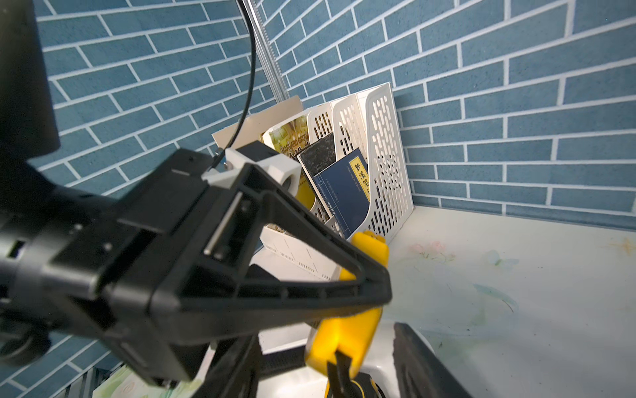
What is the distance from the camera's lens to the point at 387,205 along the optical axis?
0.460 metres

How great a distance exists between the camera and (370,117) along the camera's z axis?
392 millimetres

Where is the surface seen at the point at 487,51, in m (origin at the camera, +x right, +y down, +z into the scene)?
(0.259, -0.226, 0.348)

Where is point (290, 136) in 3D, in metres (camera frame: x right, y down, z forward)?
(-0.066, -0.137, 0.473)

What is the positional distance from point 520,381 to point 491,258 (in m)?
0.176

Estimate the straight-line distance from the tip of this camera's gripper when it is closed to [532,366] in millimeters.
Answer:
302

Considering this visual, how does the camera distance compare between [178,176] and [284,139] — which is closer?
[178,176]

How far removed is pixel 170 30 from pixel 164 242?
2.201ft

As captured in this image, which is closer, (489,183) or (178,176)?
(178,176)

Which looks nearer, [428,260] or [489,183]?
[428,260]

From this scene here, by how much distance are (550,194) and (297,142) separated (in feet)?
1.562

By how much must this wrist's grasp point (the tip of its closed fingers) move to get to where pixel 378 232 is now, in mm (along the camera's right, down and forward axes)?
(114, -2, 357)

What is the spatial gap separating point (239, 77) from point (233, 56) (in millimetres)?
50

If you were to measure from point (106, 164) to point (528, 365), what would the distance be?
0.770 meters

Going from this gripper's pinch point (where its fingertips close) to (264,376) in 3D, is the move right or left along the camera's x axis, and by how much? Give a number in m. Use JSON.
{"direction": "left", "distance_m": 0.032}

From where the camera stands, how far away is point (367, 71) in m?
0.497

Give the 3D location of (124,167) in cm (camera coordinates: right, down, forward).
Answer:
(-44.0, -8.1, 49.7)

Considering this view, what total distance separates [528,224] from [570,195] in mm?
71

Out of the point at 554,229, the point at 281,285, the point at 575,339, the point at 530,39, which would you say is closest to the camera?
the point at 281,285

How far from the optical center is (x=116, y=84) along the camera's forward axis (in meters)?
0.472

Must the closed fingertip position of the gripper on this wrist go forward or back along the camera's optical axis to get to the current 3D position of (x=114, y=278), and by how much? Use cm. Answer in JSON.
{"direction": "back", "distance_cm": 2.8}

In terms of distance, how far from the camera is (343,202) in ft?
1.434

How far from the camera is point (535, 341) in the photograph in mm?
265

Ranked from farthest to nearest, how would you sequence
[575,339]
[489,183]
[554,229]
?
[489,183] > [554,229] > [575,339]

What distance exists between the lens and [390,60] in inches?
17.82

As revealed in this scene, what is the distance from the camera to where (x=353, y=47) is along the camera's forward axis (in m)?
0.490

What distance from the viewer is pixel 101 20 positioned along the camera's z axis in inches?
17.63
